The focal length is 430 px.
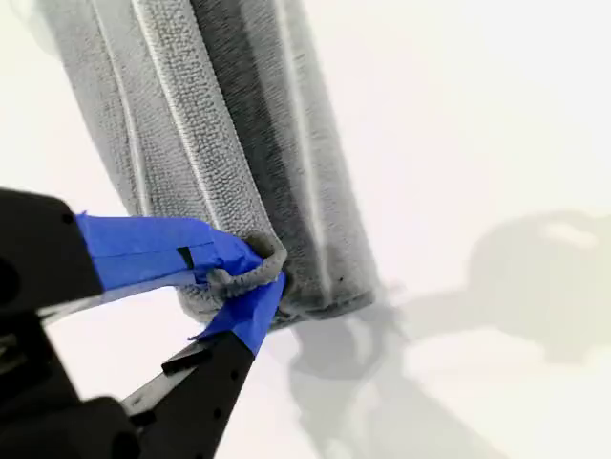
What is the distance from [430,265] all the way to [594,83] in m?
0.09

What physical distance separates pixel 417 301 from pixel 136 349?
7.53 inches

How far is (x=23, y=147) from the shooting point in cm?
26.9

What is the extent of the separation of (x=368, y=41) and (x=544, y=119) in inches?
2.76

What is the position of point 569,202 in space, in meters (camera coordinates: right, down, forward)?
(0.093, -0.010, 0.155)

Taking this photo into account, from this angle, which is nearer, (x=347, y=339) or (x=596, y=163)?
(x=596, y=163)

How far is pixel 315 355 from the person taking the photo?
22.4 cm

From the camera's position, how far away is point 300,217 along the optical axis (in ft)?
0.62

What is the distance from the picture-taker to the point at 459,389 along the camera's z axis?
0.642ft

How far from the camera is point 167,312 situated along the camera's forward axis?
0.26 m

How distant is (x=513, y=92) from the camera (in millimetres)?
153

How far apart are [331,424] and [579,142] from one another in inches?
6.90

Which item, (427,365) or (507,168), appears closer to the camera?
(507,168)

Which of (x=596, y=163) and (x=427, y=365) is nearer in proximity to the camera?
(x=596, y=163)

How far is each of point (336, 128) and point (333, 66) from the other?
0.081 ft

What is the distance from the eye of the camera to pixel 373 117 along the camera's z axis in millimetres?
176

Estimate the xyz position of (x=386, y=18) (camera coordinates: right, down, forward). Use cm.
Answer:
(2.9, -7.9, 16.3)

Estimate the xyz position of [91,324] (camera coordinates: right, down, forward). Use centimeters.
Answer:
(-15.0, 6.6, 30.0)

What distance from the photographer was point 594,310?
0.16 metres

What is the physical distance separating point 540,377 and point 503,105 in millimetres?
111

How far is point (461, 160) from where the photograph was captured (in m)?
0.17
